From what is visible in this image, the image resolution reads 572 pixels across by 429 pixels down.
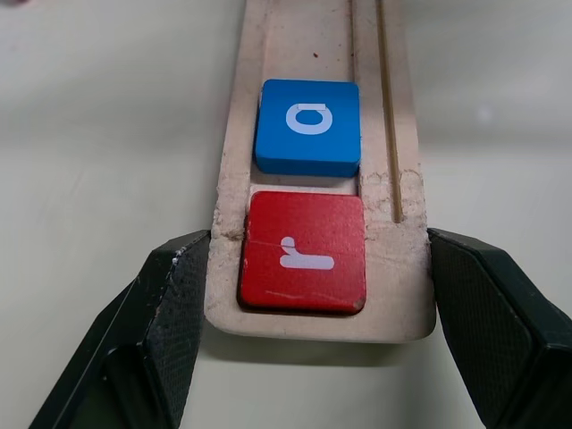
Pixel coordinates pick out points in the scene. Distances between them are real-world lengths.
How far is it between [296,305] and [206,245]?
0.03 metres

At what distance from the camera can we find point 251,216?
0.10 m

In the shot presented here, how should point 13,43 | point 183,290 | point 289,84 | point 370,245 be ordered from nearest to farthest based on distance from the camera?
1. point 183,290
2. point 370,245
3. point 289,84
4. point 13,43

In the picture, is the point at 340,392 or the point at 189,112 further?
the point at 189,112

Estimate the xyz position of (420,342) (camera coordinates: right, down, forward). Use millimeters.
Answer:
(37, 36, 99)

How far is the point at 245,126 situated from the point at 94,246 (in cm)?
6.4

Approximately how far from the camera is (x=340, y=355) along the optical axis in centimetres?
9.9

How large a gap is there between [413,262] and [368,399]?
3.9 cm

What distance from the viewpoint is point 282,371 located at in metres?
0.10

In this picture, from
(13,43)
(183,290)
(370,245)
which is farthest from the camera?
(13,43)

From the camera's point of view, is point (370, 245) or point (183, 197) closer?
point (370, 245)

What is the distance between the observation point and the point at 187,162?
0.421 feet

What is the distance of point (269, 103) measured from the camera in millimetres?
116

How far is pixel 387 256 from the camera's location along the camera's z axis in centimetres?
9.7

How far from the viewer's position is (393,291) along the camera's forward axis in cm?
9.3

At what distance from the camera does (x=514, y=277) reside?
0.226ft

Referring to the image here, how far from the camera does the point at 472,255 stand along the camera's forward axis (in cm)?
7.6

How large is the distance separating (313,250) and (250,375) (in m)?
0.04

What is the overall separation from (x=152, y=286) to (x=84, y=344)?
1.5 centimetres

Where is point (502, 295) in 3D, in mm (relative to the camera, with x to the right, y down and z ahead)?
(40, 15, 66)

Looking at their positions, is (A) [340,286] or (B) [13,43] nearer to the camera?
(A) [340,286]

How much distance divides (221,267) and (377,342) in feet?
0.15

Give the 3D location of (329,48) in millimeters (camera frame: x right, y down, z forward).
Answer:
(16, -64, 135)
